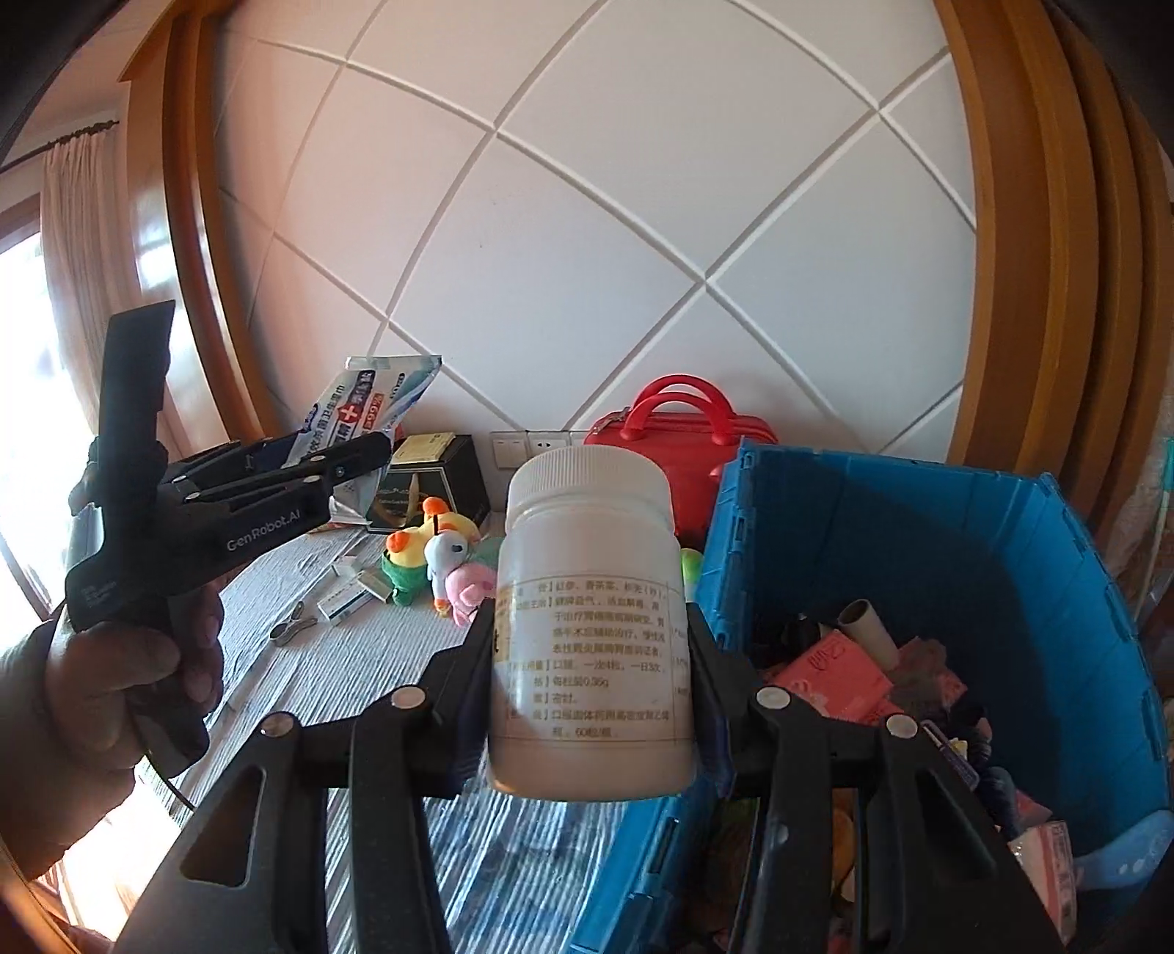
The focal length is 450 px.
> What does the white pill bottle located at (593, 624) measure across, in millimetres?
41 mm or so.
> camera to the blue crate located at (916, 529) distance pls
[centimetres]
Maybe 41.6 cm.
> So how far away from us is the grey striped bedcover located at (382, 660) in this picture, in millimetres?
Estimated at 642 mm.
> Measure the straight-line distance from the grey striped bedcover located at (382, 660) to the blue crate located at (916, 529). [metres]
They're about 0.777 m apart.
